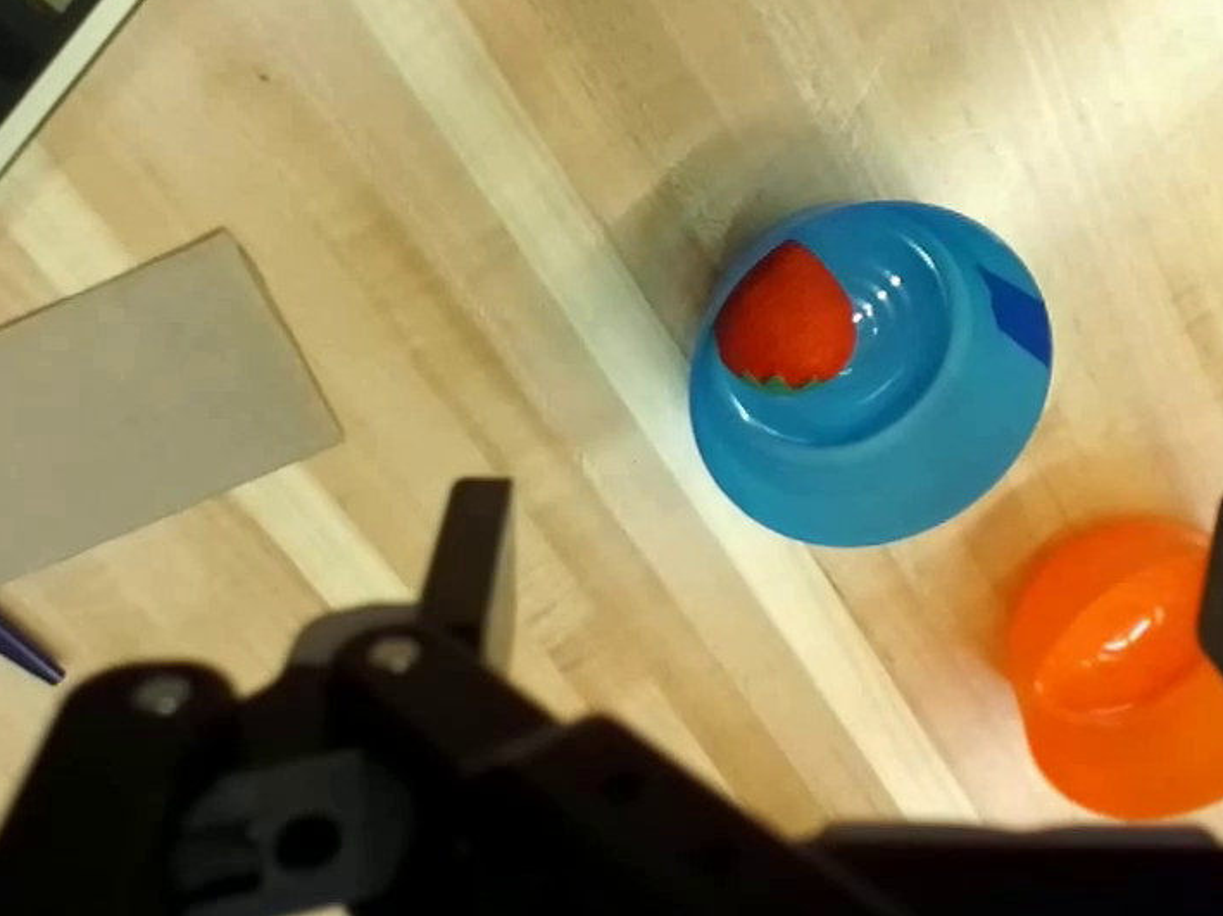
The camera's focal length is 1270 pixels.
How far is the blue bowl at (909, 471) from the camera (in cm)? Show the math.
True size ≈ 11.6 cm
Opposite edges: (870, 202), (870, 545)
Size in pixels = 545 − 202 = 343 px
Depth = focal length × true size / size in pixels = 1270 × 11.6 / 343 = 43.0 cm
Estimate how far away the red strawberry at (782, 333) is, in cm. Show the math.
True size ≈ 4.3 cm
Opposite edges: (740, 376), (835, 281)
Size in pixels = √((835 − 740)² + (376 − 281)²) = 134 px
Depth = focal length × true size / size in pixels = 1270 × 4.3 / 134 = 40.8 cm
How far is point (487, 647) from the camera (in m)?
0.129
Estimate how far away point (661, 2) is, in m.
0.398
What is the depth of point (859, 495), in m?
0.446
